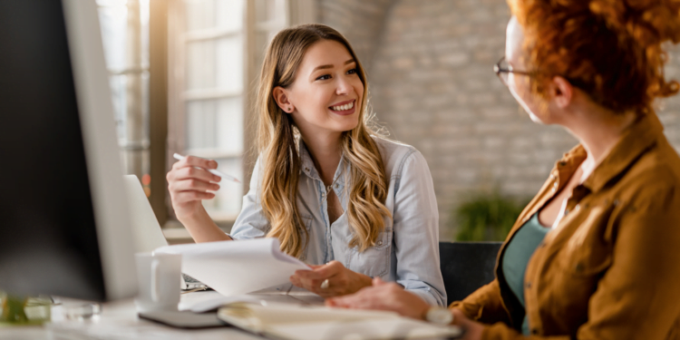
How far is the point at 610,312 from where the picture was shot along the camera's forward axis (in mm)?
687

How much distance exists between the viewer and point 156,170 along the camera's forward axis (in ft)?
11.4

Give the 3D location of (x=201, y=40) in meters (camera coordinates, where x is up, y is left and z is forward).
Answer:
(0.85, 0.90, 3.69)

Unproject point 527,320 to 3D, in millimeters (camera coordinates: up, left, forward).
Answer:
(-243, -303, 913)

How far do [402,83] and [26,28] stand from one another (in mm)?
4080

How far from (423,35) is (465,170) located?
1104 millimetres

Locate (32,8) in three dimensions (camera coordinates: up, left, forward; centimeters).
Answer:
(14, 26, 48)

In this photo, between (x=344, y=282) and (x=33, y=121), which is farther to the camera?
(x=344, y=282)

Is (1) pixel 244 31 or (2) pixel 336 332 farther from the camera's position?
(1) pixel 244 31

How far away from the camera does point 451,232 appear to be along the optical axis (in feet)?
13.7

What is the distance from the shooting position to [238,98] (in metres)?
3.63

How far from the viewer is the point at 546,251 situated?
32.5 inches

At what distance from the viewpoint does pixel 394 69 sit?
14.7ft

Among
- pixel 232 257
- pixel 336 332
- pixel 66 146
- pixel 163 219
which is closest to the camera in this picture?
pixel 66 146

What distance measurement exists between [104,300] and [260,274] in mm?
478

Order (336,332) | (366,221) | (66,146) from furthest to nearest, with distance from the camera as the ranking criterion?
(366,221) > (336,332) > (66,146)

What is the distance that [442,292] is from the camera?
137 centimetres

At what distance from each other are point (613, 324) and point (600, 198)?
0.18m

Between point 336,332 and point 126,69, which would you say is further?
point 126,69

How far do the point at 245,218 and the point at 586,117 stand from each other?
110 cm

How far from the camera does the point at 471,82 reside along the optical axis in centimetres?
422

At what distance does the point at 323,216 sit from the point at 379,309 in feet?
2.92

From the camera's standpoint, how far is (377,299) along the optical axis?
0.75 m
